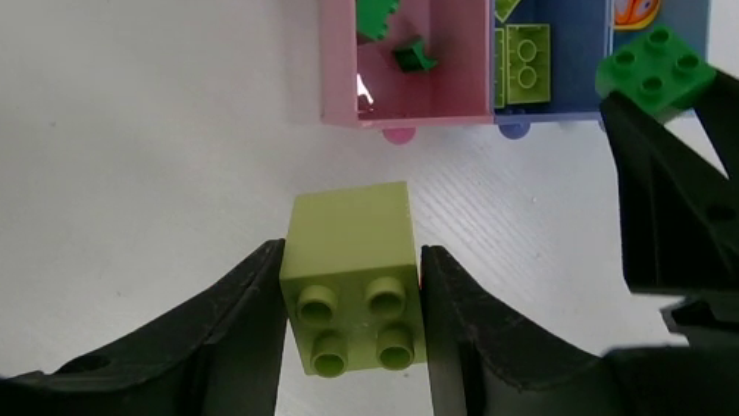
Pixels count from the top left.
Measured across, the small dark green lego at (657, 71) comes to 1.4 in.
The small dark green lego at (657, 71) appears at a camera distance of 8.7 in.
